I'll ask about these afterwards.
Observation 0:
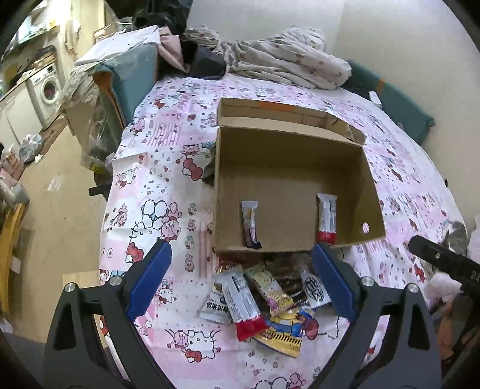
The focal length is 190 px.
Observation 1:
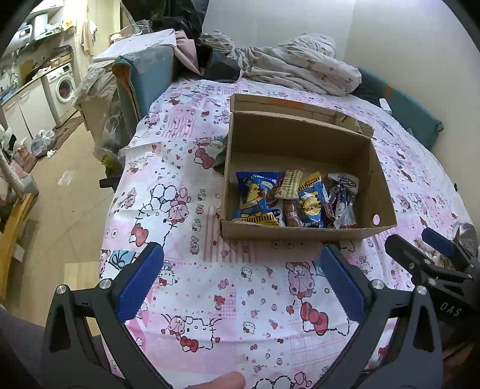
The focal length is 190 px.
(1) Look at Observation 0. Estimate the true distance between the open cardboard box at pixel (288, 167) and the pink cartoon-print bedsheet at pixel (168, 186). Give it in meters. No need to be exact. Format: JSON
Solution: {"answer_m": 0.25}
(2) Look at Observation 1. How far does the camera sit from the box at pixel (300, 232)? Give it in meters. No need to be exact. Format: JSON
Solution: {"answer_m": 0.22}
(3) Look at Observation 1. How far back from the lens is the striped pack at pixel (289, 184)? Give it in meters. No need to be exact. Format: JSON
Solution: {"answer_m": 0.29}
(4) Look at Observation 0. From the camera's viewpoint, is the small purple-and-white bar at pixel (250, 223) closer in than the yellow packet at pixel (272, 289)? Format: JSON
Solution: {"answer": false}
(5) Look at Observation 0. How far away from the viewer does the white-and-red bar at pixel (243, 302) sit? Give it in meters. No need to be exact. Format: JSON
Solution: {"answer_m": 0.21}
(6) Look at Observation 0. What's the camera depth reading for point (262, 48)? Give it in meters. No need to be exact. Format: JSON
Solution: {"answer_m": 0.83}
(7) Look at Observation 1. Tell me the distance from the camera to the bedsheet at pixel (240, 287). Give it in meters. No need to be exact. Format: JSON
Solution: {"answer_m": 0.23}
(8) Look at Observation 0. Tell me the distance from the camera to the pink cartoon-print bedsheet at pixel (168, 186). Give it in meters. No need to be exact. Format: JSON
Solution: {"answer_m": 0.36}
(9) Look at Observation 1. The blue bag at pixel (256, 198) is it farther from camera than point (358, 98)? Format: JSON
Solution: {"answer": false}
